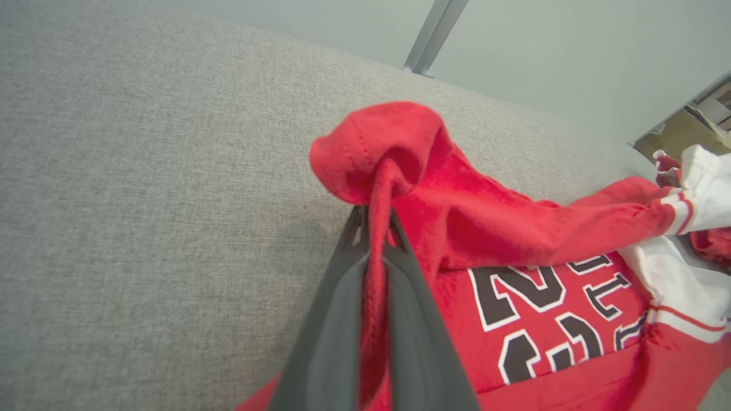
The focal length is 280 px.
Please determine whether the spot at pixel column 176, row 137 is closer to the camera than the spot at pixel column 614, row 54. Return a boolean.
true
Given the spot at pixel column 504, row 206 and the spot at pixel column 103, row 130, return the one closer to the camera. Use a full sentence.
Comparing how far the spot at pixel column 504, row 206 and the spot at pixel column 103, row 130 are from the camera, the nearer is the spot at pixel column 103, row 130.
More than 40 cm between the camera and the spot at pixel column 530, row 294? Return a boolean.
false
